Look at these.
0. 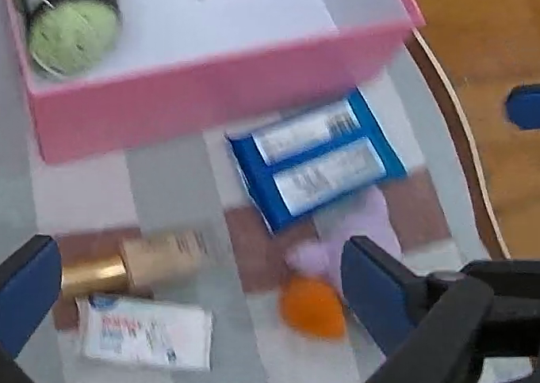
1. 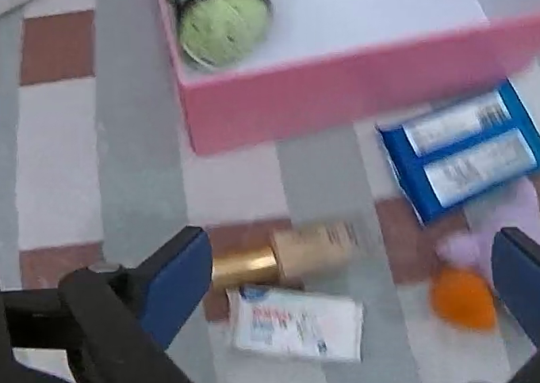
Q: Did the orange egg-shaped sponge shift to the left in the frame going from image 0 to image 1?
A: No.
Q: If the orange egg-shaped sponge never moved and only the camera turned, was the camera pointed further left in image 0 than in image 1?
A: No.
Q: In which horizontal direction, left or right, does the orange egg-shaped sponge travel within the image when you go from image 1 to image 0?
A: Left.
